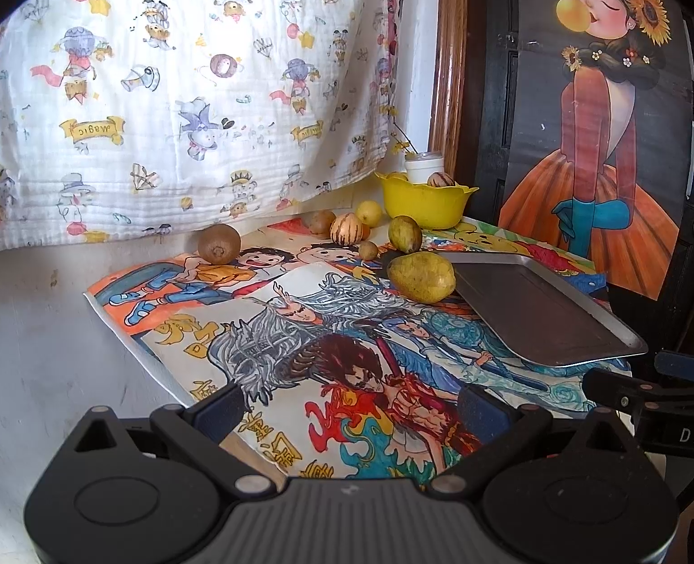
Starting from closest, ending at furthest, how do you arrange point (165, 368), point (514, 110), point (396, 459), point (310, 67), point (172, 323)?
point (396, 459)
point (165, 368)
point (172, 323)
point (310, 67)
point (514, 110)

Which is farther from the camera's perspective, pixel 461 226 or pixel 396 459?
pixel 461 226

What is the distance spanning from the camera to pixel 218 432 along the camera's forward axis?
103 mm

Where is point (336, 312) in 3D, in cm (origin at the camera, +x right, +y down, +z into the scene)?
(-1.0, 2.8, 31.2)

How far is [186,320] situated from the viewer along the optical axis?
0.245 metres

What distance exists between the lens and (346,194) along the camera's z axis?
67.1 centimetres

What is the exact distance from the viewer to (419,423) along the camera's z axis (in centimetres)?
18.5

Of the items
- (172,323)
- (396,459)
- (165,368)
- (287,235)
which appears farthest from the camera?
(287,235)

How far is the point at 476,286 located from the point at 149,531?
0.422 meters

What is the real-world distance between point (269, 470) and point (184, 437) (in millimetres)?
80

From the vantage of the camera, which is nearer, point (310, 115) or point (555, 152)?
point (310, 115)

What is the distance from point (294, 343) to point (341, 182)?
1.382 ft

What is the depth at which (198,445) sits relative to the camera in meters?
0.069

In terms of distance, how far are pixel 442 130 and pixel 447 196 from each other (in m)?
0.257

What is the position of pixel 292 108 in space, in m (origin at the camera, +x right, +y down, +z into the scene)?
(-0.076, -0.244, 0.422)

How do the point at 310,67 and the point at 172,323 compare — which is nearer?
the point at 172,323

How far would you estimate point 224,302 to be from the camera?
29.9 cm

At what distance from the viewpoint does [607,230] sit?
752mm

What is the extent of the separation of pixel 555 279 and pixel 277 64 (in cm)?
49.4

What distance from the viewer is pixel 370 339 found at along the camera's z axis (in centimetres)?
25.8

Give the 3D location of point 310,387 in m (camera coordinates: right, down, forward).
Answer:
(-0.022, 0.062, 0.191)

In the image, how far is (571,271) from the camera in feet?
1.602

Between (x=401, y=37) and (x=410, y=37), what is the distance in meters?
0.042
